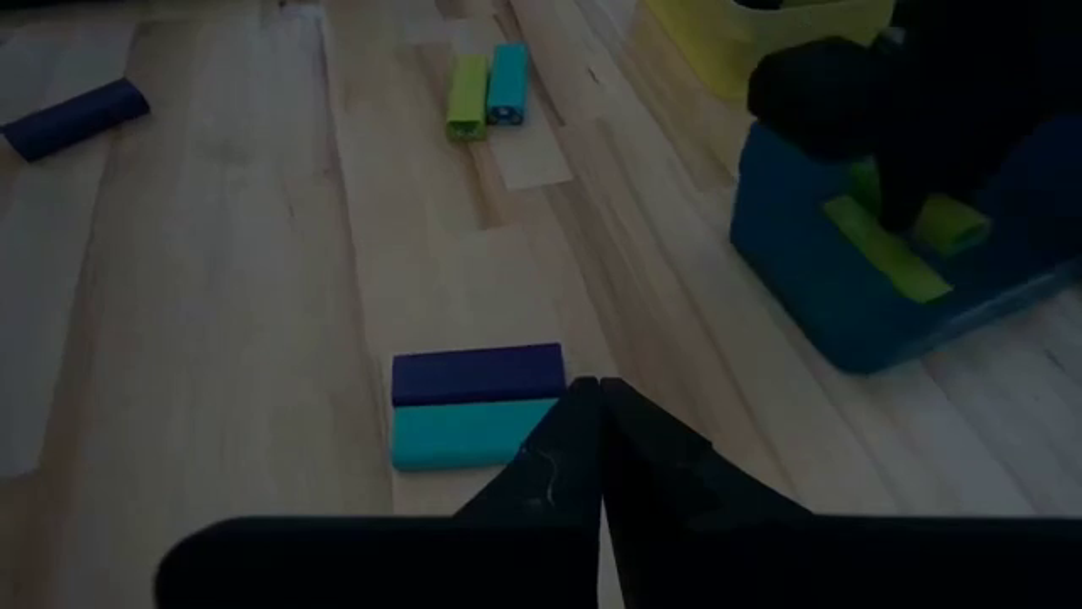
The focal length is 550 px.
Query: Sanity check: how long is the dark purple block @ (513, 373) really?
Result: 7.5 centimeters
